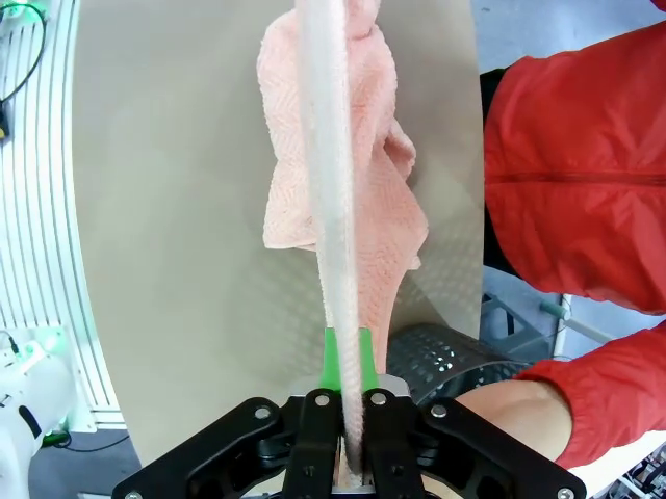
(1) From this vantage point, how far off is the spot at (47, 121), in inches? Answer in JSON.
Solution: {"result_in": 20.0}
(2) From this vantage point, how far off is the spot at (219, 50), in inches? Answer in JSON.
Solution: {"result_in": 17.0}
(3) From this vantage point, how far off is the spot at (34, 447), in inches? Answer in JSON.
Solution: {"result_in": 16.2}
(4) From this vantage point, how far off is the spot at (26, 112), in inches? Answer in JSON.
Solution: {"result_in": 19.3}
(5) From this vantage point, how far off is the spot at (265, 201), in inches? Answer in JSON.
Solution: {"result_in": 19.1}
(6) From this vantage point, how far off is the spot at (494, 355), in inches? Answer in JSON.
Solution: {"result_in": 15.5}
